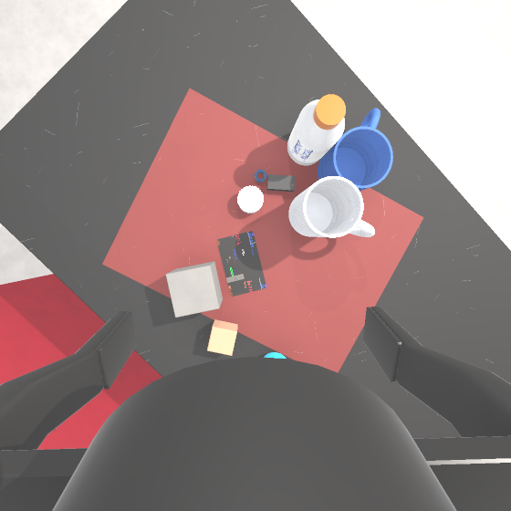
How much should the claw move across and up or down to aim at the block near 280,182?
44 millimeters to the right, then 46 millimeters up
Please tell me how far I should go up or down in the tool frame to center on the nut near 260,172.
60 millimeters up
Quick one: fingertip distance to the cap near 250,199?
288 millimeters
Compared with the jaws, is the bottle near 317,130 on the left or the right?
right
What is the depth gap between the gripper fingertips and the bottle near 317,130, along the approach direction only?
221 millimeters
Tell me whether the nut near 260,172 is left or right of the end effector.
right
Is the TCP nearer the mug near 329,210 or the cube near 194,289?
the cube
